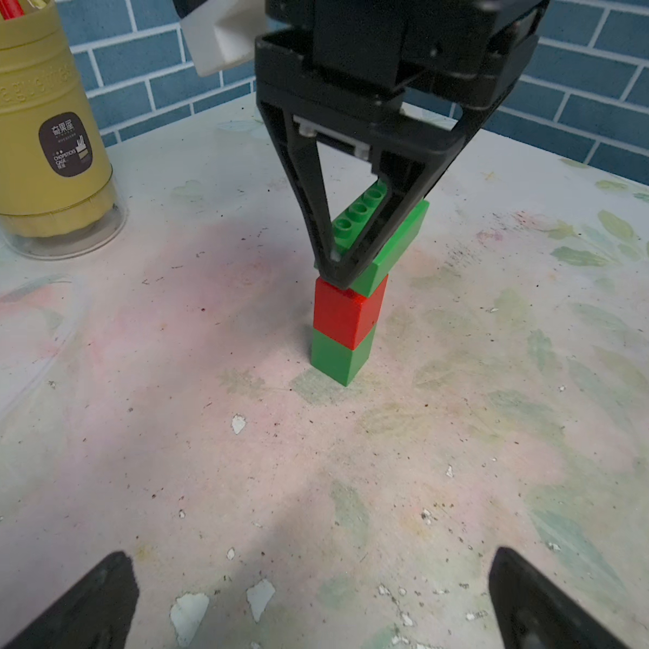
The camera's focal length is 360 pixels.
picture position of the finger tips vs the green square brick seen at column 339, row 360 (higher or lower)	lower
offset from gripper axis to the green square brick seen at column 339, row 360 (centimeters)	right: 1.9; down: 2.8
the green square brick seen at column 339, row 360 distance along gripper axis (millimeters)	148
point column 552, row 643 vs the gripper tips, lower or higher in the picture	lower
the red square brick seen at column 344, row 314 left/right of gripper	right
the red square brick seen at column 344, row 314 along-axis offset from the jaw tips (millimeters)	131
